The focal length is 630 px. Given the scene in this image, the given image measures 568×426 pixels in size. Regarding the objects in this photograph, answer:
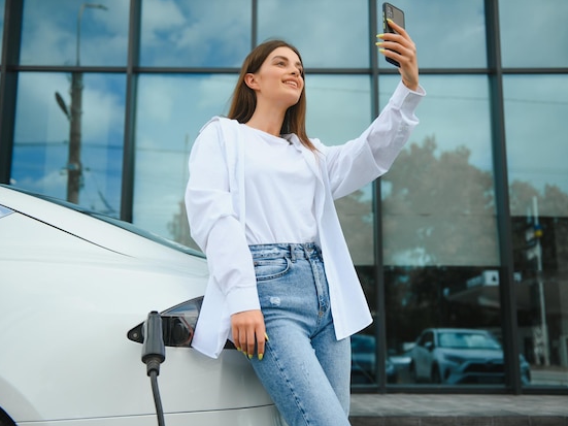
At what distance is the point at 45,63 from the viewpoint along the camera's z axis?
7.24 metres

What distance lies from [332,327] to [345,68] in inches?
224

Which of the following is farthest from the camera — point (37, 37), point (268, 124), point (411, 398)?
point (37, 37)

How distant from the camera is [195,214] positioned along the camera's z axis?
175 centimetres

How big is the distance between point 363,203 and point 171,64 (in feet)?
8.93

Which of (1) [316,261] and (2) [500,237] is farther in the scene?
(2) [500,237]

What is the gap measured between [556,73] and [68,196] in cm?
563

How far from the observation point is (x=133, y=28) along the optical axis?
7060 mm

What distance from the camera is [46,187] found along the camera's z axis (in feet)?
23.1

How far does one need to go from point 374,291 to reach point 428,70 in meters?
2.56

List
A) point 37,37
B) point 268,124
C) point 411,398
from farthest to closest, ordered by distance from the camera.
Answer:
point 37,37
point 411,398
point 268,124

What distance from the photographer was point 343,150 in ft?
6.85

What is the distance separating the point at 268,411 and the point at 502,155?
225 inches

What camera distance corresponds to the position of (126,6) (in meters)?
7.28

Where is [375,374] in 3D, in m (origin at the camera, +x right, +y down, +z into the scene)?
(0.96, 1.69, 6.56)

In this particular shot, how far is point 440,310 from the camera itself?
6.72 metres

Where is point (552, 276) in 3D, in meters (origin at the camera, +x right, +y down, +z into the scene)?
(2.89, 0.69, 6.72)

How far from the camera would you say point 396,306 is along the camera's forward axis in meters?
6.69

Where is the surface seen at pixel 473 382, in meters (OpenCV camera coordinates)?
(2.00, 1.78, 6.60)

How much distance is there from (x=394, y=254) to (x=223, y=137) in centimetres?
515

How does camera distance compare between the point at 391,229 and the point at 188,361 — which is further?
the point at 391,229

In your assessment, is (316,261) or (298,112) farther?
(298,112)

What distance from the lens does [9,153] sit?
7.07 meters
